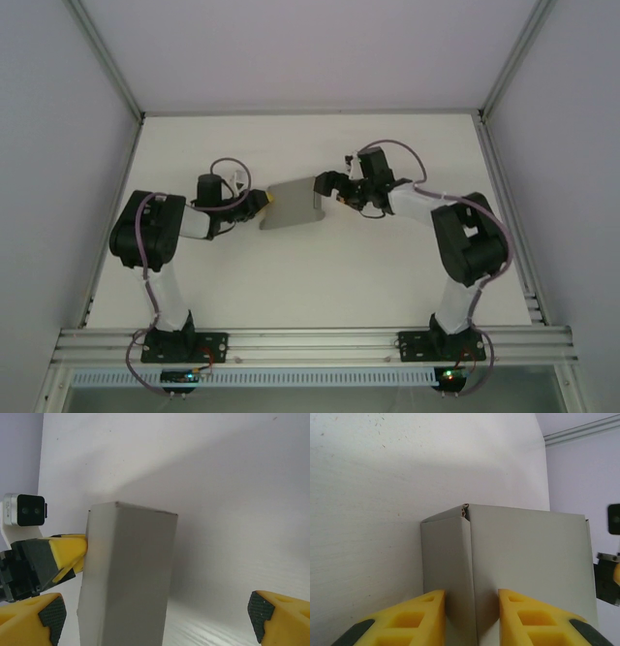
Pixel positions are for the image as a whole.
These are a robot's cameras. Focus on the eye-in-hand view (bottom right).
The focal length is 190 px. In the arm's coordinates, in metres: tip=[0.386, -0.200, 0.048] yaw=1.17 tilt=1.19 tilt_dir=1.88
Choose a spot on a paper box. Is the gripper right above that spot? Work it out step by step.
Paper box: at (528, 554)
Spot straight below the gripper: (467, 600)
Error right in the picture ~ 0.029 m
Error up in the picture ~ 0.023 m
Picture right, in the arm's axes = (cos(yaw), sin(yaw)) = (cos(1.17), sin(1.17)) = (0.390, 0.921)
Picture up, in the arm's axes = (-sin(yaw), cos(yaw)) = (-0.921, 0.390)
Move = error right * picture right + error up * picture up = 0.029 * (0.390, 0.921) + 0.023 * (-0.921, 0.390) = (-0.010, 0.036) m
Goal = tip + move = (0.386, -0.200) + (-0.010, 0.036) = (0.376, -0.164) m
Distance to move = sqrt((-0.010)**2 + 0.036**2) = 0.037 m
Lined up (within 0.02 m)? 0.037 >= 0.02, so no
